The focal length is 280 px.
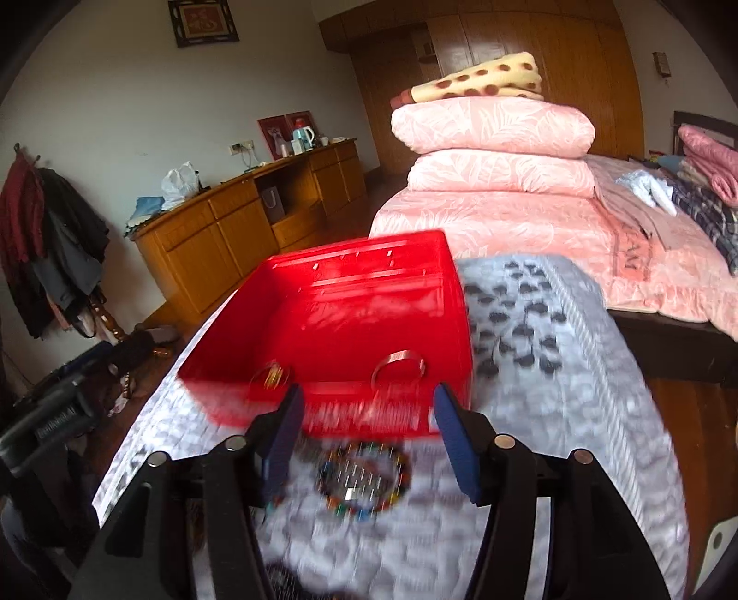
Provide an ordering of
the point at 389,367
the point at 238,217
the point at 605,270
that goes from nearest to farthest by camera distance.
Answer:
1. the point at 389,367
2. the point at 605,270
3. the point at 238,217

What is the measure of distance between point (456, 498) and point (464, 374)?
0.09m

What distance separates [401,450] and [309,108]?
3.32 meters

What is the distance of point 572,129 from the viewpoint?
51.0cm

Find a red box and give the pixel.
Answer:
[365, 263]

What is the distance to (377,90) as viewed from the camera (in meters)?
2.99

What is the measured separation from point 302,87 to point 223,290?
243.8 centimetres

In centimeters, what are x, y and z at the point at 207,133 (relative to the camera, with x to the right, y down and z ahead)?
(-124.6, -139.4, 158.9)

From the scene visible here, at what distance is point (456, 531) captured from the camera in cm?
13.1

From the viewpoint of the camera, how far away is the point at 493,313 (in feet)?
0.92

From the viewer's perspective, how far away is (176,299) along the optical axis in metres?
1.44

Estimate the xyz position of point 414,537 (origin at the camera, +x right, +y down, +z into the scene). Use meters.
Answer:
(0.028, 0.137, 0.134)

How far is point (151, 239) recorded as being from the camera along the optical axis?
3.792 ft

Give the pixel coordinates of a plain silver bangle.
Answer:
(399,365)

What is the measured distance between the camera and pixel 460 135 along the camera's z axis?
2.244ft

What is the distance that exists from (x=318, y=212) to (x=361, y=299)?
198.7cm

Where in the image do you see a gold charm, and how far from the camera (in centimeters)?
(272,376), 27.2 centimeters

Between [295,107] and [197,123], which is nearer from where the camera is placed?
[197,123]

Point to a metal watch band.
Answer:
(365, 480)

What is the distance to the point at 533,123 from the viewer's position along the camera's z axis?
0.56 metres

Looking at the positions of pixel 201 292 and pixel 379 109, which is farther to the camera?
pixel 379 109
